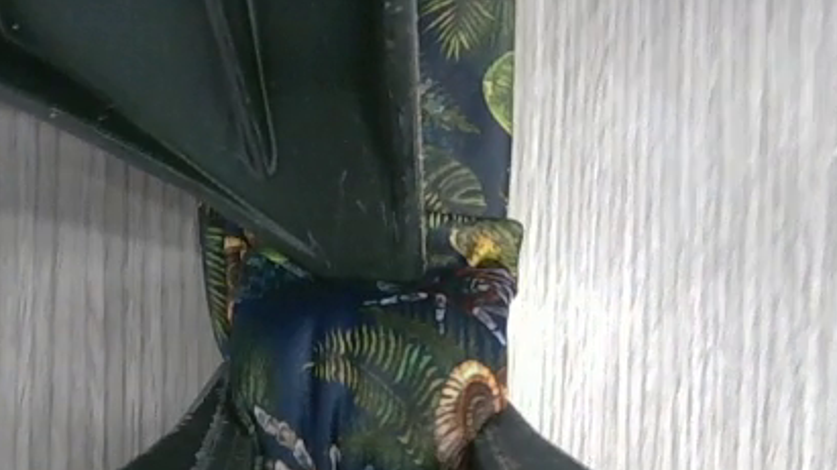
Query: Tell me the distance from the viewpoint to the fabric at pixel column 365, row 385. Give it in centimetres.
Result: 12.0 cm
